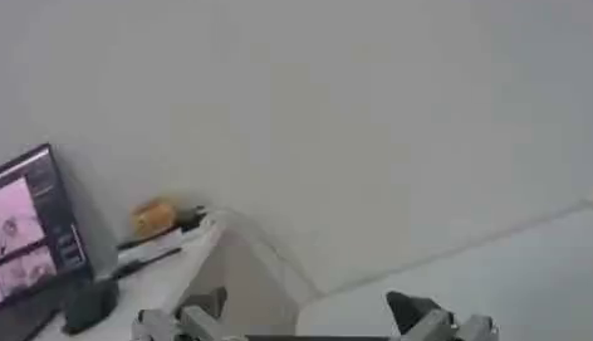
<question>Work out how far the point at (318,10) is from the camera's viewpoint.</question>
<answer>The point at (318,10) is at a depth of 633 mm.</answer>
<question>I'd like the distance from the camera to the point at (29,220).</question>
<answer>The distance from the camera to the point at (29,220) is 730 mm.</answer>
<question>How far from the camera would you say the point at (224,63) is?</question>
<answer>The camera depth at the point at (224,63) is 668 mm.</answer>
<question>How far off is the point at (333,54) from whoever took this picture?</question>
<answer>The point at (333,54) appears at a camera distance of 642 mm.</answer>
<question>Tell me how far into the scene the point at (186,234) sits, measured from the camera.</question>
<answer>The distance between the lens and the point at (186,234) is 639 mm.</answer>
<question>distance from camera to the point at (155,29)?</question>
<answer>The z-distance from the camera to the point at (155,29) is 672 mm.</answer>
<question>At what distance from the camera does the point at (562,238) appear?</question>
<answer>Seen from the camera, the point at (562,238) lies at a depth of 592 mm.</answer>
<question>how far apart the point at (318,10) and the point at (155,29)</question>
<answer>distance from the point at (318,10) to the point at (155,29) is roughly 261 mm</answer>
